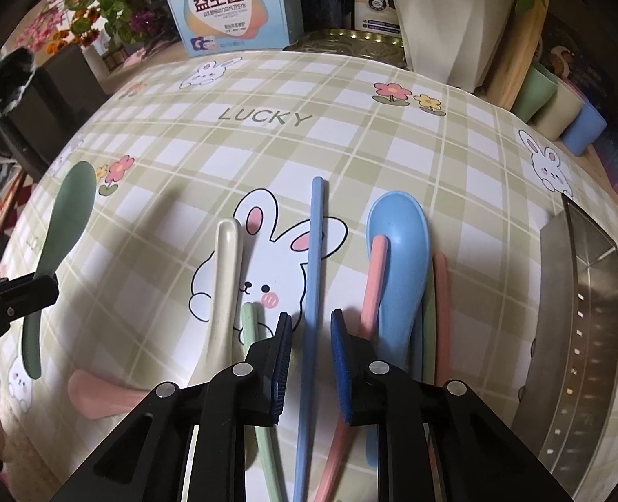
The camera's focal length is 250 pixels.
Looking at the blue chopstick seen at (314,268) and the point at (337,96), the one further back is the point at (337,96).
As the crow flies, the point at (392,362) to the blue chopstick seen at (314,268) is 64 mm.
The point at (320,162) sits 175 mm from the camera.
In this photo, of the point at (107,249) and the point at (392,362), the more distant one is the point at (107,249).
